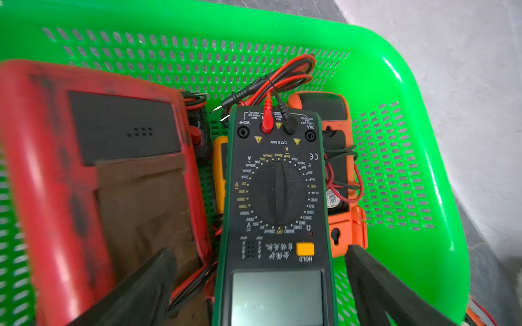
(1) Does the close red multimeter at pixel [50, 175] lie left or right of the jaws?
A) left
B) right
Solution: A
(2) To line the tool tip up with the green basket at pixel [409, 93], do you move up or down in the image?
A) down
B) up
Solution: B
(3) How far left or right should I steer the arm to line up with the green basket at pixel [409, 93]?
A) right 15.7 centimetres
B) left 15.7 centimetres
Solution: A
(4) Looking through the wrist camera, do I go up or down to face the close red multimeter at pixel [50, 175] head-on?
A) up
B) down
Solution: A
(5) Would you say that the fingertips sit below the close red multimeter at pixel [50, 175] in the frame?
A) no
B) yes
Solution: B
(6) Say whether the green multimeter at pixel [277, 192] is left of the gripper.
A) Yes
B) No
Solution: B
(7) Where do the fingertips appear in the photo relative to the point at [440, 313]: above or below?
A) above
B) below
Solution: A
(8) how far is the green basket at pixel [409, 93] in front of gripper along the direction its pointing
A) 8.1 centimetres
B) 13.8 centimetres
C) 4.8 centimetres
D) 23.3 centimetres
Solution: B
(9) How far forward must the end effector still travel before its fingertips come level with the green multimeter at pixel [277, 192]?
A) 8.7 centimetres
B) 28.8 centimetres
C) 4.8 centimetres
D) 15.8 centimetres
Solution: C
